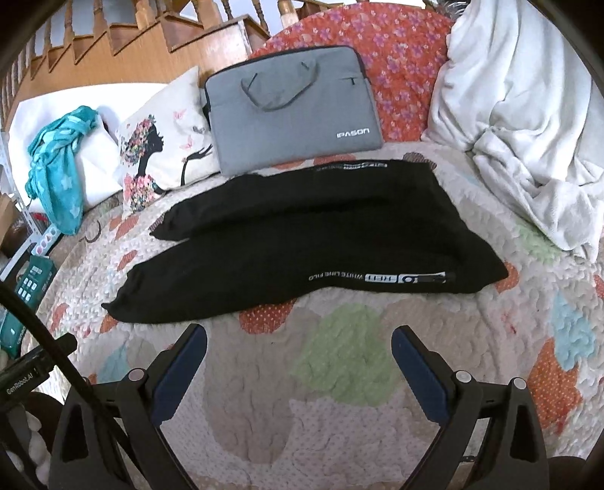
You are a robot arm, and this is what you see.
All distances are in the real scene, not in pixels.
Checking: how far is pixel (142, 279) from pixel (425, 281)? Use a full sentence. As the crow flies, pixel (142, 279) to pixel (425, 281) is 0.380m.
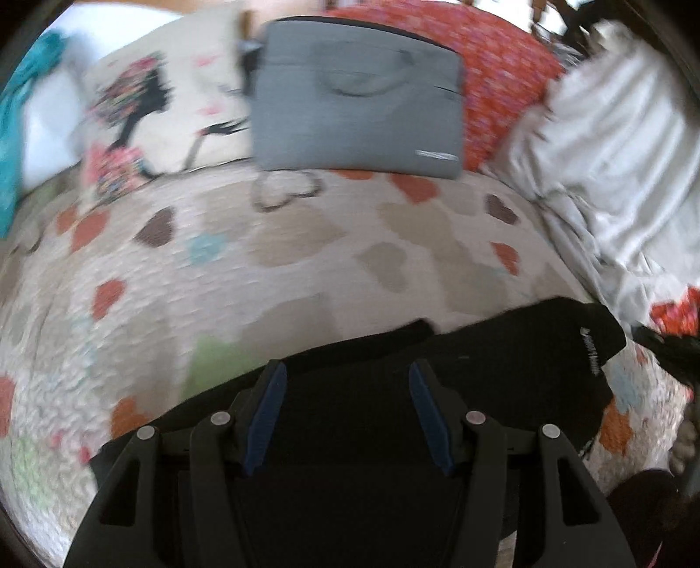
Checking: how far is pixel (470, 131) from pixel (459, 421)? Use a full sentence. As the crow flies, pixel (470, 131) to pixel (459, 421) is 0.637m.
